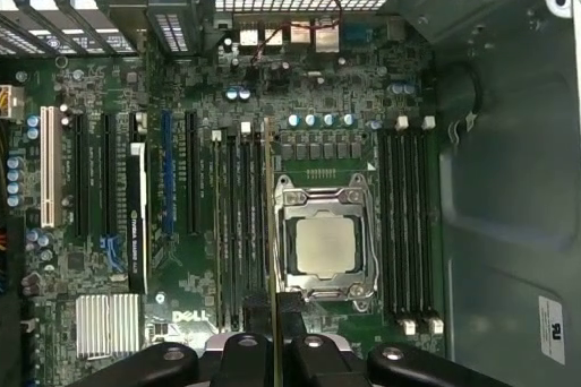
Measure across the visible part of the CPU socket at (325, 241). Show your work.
Real span ~ 8.2 cm
Edge pixels: (322, 188), (330, 300)
Span in pixels = sqrt((330 - 322)**2 + (300 - 188)**2) = 112 px
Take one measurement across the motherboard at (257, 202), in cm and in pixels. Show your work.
Real span ~ 30.8 cm
Edge pixels: (24, 227), (438, 184)
Span in pixels = sqrt((438 - 24)**2 + (227 - 184)**2) = 416 px
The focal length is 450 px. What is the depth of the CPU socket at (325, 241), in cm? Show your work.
Depth = focal length * real span / span in pixels = 450 * 8.2 / 112 = 32.9 cm
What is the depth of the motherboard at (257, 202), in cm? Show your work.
Depth = focal length * real span / span in pixels = 450 * 30.8 / 416 = 33.3 cm
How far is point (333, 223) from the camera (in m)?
0.328
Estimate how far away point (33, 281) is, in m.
0.319
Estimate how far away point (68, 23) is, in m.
0.257
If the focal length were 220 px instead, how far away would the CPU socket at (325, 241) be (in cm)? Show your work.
Depth = focal length * real span / span in pixels = 220 * 8.2 / 112 = 16.1 cm
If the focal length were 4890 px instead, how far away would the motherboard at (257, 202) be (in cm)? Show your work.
Depth = focal length * real span / span in pixels = 4890 * 30.8 / 416 = 362.0 cm
